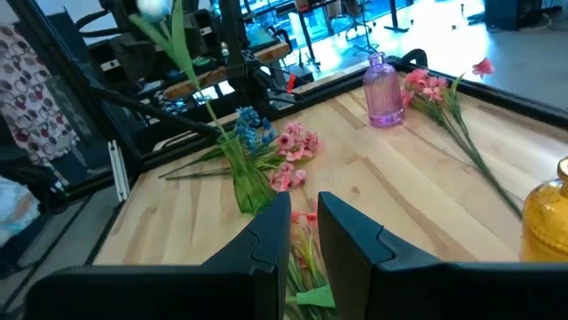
Measure how far the yellow vase is from the gripper's fingertips. [cm] Format: JSON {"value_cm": 19.0}
